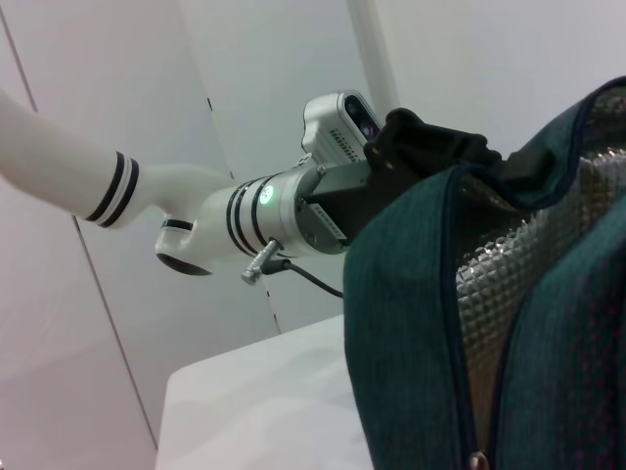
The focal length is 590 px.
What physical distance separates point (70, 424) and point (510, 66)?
1.379 m

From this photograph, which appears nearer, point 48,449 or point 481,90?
point 481,90

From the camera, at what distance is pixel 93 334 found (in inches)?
60.32

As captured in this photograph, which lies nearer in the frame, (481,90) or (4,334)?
(481,90)

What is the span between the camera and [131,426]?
62.61 inches

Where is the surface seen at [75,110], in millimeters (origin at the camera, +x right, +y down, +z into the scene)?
(-585, -305, 1431)

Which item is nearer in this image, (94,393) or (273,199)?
(273,199)

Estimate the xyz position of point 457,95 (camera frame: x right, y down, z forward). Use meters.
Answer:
(0.238, -0.246, 1.032)

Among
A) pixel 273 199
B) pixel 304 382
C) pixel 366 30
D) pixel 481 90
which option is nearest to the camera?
pixel 273 199

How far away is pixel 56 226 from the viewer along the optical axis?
147.4 centimetres

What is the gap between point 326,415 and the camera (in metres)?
0.496

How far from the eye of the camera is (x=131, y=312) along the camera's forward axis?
1539mm

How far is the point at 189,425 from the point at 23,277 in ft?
3.697

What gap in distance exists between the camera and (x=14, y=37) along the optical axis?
138.5 centimetres

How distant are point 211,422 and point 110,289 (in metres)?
1.080

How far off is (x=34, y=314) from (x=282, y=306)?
0.619m

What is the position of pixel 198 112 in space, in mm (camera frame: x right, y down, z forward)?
(-300, -308, 1461)

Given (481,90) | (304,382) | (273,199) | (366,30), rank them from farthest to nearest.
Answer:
(366,30) > (481,90) > (304,382) > (273,199)

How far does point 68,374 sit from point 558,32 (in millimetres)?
1380

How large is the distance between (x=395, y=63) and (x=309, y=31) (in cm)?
22.8

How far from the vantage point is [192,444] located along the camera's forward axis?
50.6 centimetres

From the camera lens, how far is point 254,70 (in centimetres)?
141.2

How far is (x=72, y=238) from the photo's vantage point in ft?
4.868
